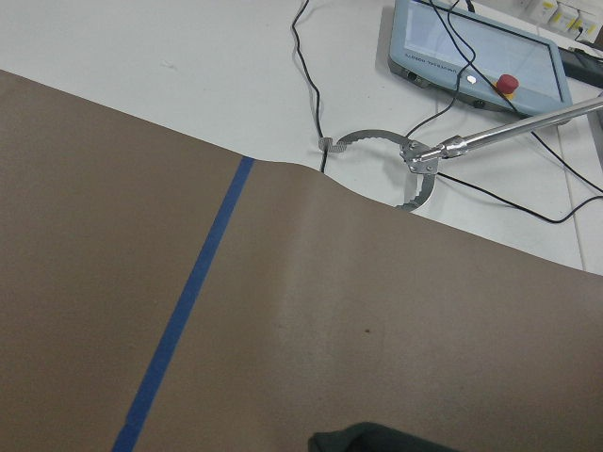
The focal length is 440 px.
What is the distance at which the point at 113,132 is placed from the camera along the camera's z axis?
0.341m

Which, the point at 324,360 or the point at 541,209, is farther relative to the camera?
the point at 541,209

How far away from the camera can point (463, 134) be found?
2.044ft

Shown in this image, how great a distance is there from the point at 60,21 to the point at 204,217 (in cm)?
42.2

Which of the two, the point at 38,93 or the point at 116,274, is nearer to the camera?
the point at 116,274

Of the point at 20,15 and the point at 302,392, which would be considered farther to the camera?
the point at 20,15

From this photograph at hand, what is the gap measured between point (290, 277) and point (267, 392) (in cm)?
7.9

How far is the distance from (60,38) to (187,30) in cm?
15.8

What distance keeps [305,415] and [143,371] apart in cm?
9.7

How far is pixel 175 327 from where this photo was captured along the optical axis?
0.269 metres

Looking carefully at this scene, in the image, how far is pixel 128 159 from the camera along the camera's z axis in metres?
0.330

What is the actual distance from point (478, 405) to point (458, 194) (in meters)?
0.323

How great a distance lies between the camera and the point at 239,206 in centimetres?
33.0

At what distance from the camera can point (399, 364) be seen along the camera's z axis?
0.953 feet

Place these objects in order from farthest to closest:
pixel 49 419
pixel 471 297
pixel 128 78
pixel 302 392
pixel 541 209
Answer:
pixel 541 209, pixel 128 78, pixel 471 297, pixel 302 392, pixel 49 419

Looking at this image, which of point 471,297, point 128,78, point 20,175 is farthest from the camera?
point 128,78

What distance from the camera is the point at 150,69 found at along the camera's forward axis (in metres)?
0.545

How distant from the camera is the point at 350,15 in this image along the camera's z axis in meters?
0.723

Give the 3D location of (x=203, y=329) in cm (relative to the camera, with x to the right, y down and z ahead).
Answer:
(-6.1, 6.3, 27.2)

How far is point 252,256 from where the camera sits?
1.014ft

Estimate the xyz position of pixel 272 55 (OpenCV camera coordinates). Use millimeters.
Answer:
(-41, -245, 617)

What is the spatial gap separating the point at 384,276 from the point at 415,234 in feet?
0.175

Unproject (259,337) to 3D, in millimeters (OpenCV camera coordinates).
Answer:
(-27, 69, 278)
